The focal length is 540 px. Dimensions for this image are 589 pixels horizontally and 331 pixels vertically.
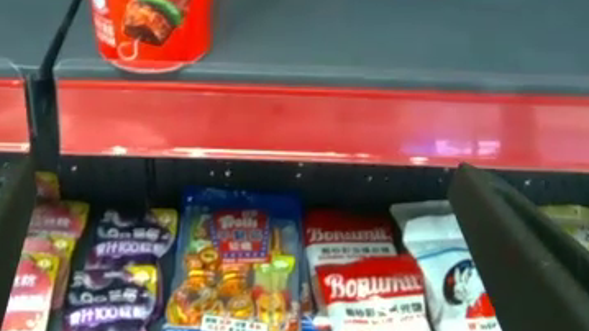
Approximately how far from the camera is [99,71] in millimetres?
283

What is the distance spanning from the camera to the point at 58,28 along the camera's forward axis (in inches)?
12.39

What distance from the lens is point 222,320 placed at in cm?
59.2

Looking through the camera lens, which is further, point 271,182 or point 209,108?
point 271,182

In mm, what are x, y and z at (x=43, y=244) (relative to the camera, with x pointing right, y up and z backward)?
(-315, -100, -635)

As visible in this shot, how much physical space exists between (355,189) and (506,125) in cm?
46.2

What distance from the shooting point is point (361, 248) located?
70.1 cm

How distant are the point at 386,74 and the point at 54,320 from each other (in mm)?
481

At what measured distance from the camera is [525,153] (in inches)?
12.54

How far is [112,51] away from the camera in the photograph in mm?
282

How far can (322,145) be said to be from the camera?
302mm

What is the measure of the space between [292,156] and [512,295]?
0.650 feet

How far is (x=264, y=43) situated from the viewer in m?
0.321

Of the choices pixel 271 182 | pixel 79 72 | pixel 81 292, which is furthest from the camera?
pixel 271 182

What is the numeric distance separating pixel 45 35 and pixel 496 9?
286 millimetres

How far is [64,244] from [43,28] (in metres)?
0.404

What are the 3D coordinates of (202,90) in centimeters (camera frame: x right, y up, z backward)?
(-4.9, 3.9, -28.6)

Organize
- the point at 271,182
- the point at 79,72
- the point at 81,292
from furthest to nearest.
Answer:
the point at 271,182, the point at 81,292, the point at 79,72

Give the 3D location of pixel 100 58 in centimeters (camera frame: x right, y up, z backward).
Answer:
(-10.6, 5.9, -28.9)

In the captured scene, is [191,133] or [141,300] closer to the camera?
[191,133]

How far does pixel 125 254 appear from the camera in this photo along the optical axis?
25.75 inches

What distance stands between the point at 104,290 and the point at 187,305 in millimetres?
109
